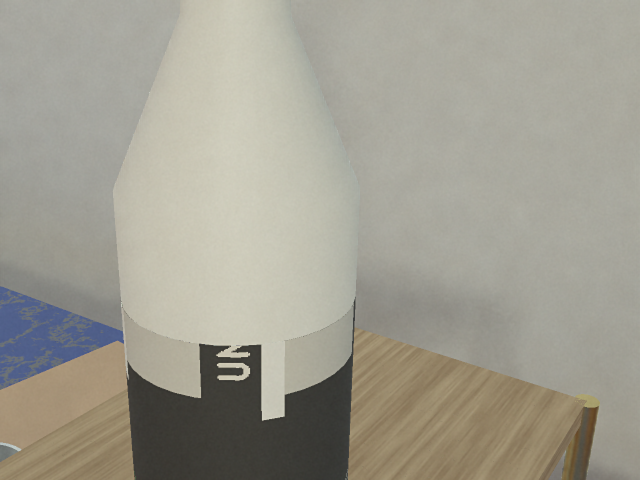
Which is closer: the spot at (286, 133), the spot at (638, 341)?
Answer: the spot at (286, 133)
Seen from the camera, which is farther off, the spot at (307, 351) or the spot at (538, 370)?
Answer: the spot at (538, 370)
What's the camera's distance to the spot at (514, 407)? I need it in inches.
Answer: approx. 18.1 in
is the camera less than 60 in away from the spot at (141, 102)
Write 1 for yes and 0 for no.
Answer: 1
